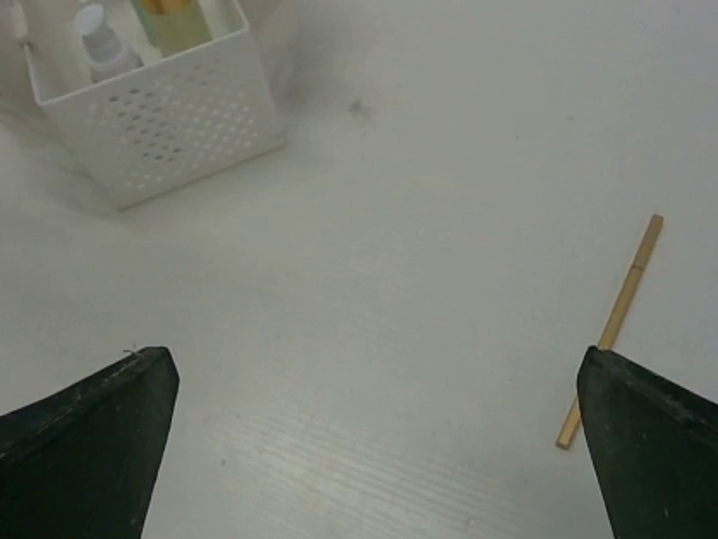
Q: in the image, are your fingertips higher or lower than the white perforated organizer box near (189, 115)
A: lower
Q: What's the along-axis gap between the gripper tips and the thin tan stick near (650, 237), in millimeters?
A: ~189 millimeters
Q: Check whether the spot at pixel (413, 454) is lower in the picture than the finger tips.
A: yes
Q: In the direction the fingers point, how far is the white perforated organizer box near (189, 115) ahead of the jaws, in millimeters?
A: ~243 millimeters
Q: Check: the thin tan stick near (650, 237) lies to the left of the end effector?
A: no
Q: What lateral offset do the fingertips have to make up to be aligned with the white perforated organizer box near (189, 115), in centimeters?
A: left: 10.8 centimeters
